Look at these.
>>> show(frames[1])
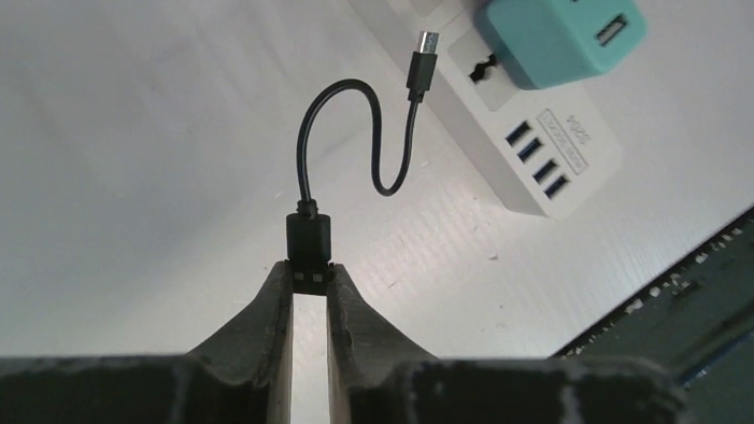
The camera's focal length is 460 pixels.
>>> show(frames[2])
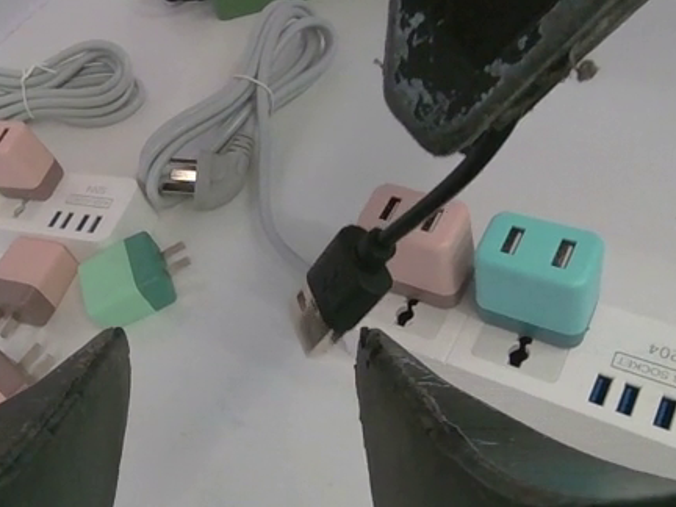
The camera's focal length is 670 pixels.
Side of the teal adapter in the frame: right.
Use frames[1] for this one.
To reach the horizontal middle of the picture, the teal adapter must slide left.
